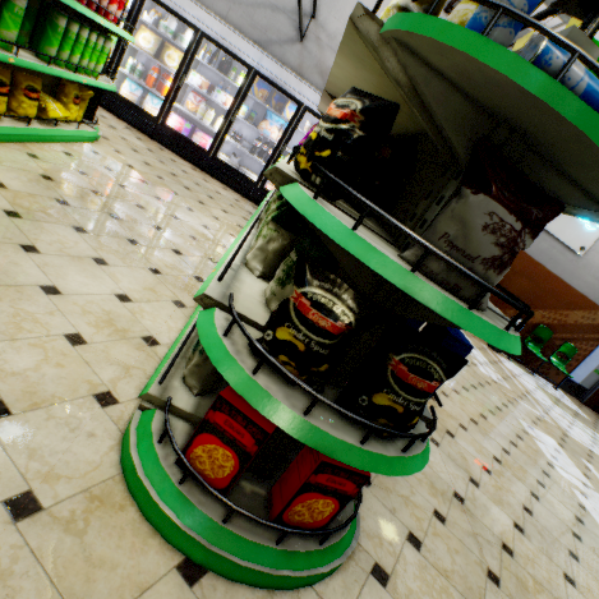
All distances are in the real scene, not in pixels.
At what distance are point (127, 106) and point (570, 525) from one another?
882 centimetres

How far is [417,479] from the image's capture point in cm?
288

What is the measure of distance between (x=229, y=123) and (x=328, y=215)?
23.3 ft

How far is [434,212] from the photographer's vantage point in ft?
4.81

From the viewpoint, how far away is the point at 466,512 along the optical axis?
2.87 meters

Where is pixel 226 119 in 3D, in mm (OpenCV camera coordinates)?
(-1294, -3223, 7589)

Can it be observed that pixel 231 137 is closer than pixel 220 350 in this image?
No

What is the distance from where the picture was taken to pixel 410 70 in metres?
1.34

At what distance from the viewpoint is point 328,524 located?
1731mm

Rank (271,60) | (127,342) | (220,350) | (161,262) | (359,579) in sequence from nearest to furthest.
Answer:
(220,350)
(359,579)
(127,342)
(161,262)
(271,60)

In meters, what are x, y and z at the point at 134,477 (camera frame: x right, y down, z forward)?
(-0.65, 0.71, 1.62)

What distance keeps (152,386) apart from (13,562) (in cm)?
86

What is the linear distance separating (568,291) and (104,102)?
10656 millimetres

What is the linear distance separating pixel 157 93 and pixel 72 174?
4130mm

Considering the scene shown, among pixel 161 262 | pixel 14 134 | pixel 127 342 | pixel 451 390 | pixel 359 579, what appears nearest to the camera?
pixel 359 579

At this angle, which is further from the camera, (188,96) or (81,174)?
(188,96)

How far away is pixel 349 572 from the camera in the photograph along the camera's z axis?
1866 mm

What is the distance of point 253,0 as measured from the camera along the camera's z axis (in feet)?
25.4

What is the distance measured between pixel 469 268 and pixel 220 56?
26.6 feet

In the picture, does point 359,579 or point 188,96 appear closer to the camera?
point 359,579

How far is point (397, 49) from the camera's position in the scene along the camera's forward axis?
1319 mm

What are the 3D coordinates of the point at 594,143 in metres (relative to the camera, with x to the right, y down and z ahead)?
(0.77, -0.40, 1.05)

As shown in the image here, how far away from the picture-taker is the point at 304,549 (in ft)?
5.43
